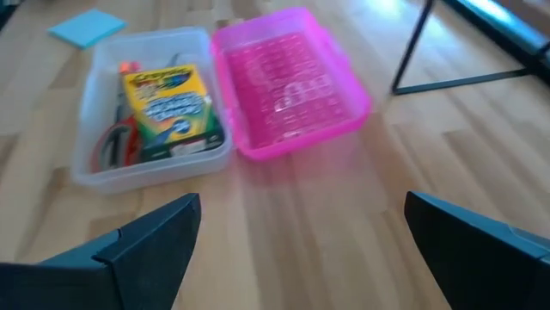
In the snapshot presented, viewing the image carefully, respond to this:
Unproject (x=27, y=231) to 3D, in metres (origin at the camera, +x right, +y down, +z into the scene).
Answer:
(-0.210, 0.062, 0.231)

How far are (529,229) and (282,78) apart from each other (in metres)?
0.291

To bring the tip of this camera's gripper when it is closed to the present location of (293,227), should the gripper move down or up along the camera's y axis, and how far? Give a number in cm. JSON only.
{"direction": "down", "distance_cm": 4.2}

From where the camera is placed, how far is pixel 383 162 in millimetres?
282

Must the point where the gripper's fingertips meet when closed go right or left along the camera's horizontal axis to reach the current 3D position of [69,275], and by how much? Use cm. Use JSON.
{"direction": "left", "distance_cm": 4.8}

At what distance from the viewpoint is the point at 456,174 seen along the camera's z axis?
0.275 m

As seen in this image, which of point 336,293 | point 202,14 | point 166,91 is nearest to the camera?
point 336,293

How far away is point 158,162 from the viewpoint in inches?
9.18

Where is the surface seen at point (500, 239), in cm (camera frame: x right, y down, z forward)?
(5.3, 2.0, 6.7)

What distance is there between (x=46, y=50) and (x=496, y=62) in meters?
0.634

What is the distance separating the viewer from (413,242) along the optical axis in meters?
0.233

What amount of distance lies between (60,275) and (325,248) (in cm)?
20.3

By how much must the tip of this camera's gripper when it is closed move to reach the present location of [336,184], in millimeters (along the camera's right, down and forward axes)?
(43, 8, 156)

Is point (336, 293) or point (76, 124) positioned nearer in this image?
point (336, 293)

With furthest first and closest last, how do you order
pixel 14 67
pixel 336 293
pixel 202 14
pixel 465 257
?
pixel 202 14 > pixel 14 67 > pixel 336 293 > pixel 465 257

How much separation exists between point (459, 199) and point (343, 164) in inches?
4.34

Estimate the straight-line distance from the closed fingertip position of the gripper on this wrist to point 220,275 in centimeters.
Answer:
13.9

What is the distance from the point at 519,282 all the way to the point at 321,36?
33.5 centimetres

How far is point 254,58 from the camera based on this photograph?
1.232 ft

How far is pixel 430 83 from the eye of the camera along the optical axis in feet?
1.178

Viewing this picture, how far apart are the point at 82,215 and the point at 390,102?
0.340m

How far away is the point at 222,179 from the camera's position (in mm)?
265

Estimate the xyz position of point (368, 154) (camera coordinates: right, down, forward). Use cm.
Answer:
(9.1, -0.2, 28.7)

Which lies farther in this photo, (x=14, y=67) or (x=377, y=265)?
(x=14, y=67)

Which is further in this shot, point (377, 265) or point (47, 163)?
point (47, 163)

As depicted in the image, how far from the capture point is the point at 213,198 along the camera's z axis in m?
0.253

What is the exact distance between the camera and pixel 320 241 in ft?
0.759
